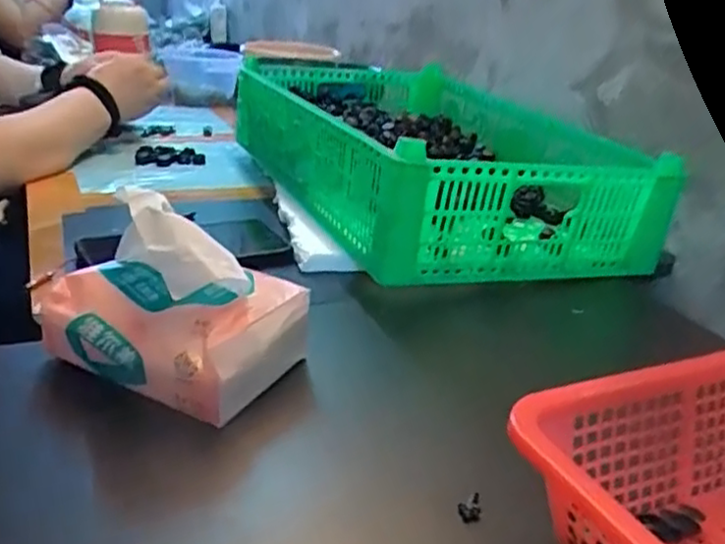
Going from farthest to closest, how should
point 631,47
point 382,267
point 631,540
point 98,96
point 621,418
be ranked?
point 98,96 > point 631,47 > point 382,267 > point 621,418 > point 631,540

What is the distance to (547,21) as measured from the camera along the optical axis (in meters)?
0.870

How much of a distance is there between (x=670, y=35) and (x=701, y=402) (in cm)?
47.8

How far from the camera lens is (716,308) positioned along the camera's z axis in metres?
0.649

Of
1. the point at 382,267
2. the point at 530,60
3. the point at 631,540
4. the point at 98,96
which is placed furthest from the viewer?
the point at 530,60

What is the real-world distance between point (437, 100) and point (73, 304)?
70.4cm

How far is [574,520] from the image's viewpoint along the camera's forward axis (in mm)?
286

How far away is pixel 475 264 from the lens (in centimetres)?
57.0

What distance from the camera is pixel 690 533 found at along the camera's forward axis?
1.073 feet

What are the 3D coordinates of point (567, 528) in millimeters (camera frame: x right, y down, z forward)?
(85, 107, 287)

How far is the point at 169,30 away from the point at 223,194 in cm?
145.5

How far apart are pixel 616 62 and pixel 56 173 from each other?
0.626 m

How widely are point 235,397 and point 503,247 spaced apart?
0.930 feet

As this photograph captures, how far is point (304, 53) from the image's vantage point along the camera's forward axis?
3.673ft

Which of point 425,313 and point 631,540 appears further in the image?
point 425,313

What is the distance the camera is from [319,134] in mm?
638

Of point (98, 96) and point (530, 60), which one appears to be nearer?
point (98, 96)

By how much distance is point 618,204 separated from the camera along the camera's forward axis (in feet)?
1.968

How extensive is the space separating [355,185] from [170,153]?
36.6 cm

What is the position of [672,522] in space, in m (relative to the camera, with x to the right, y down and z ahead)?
(0.148, 0.120, 0.328)

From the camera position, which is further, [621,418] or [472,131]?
[472,131]

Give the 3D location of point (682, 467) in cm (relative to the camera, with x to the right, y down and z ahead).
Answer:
(15.9, 9.7, 34.2)

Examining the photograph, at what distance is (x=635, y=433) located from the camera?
32.5 centimetres
